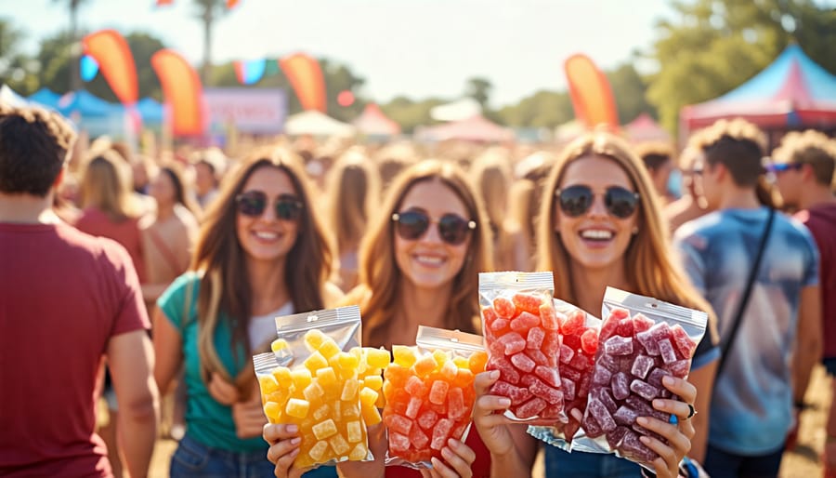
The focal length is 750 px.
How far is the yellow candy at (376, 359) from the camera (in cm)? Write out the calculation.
Edges: (364, 358), (391, 358)
True size ≈ 6.2 cm
Size in the image = 391 - 364 = 27 px
Distance from the camera = focal length · true size / size in the image = 750 · 6.2 / 27 = 172.2 cm
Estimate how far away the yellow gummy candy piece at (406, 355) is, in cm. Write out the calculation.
Edges: (392, 356), (417, 356)
True size ≈ 5.6 cm
Size in the image = 417 - 392 = 25 px
Distance from the camera = focal length · true size / size in the image = 750 · 5.6 / 25 = 168.0 cm
